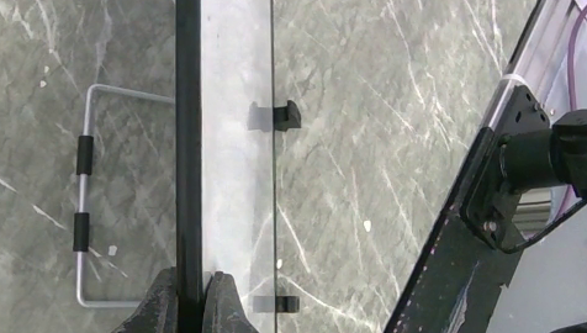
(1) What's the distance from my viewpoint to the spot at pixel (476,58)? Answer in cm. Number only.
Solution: 64.3
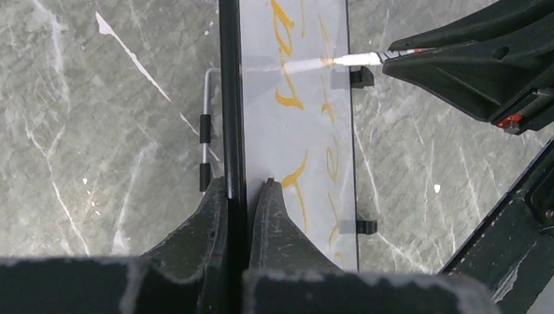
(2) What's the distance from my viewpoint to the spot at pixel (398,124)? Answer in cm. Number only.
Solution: 44.9
